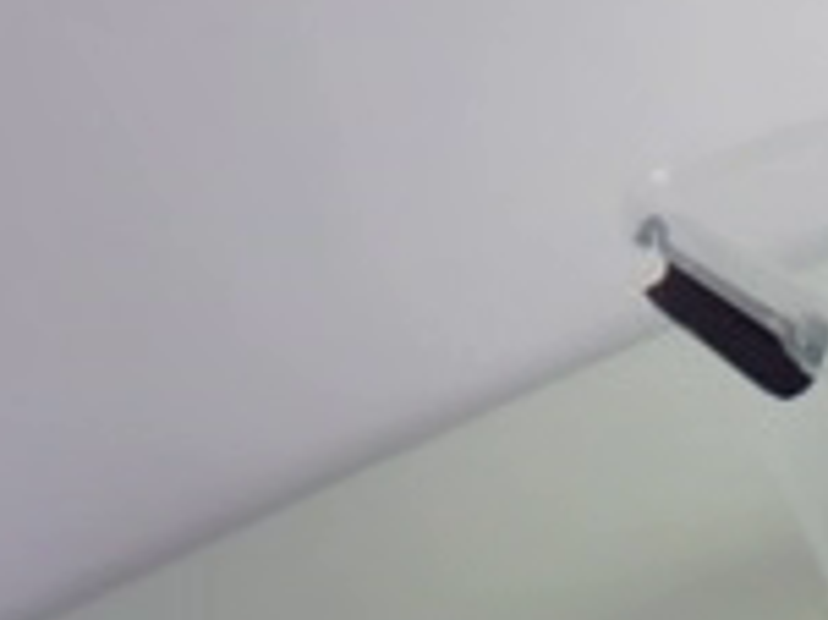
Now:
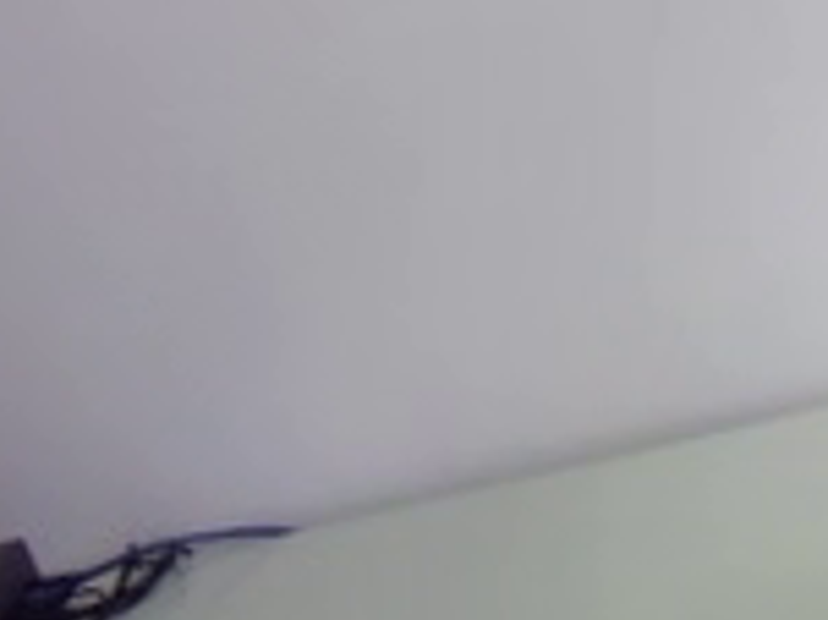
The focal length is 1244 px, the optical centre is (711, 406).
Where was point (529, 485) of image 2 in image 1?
[157, 575]
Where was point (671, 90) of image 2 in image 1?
[224, 111]
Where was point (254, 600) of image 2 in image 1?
out of view
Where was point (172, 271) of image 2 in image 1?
out of view
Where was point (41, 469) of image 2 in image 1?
out of view
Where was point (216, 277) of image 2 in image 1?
out of view
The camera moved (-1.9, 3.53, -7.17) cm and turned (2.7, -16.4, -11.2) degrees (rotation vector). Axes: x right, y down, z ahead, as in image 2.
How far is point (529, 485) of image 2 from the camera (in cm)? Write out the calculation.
In image 1: (157, 575)
Lens distortion: too large to triangulate
Depth ≈ 80.6 cm
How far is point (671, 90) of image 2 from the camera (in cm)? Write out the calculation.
In image 1: (224, 111)
Lens distortion: too large to triangulate
Depth ≈ 74.9 cm
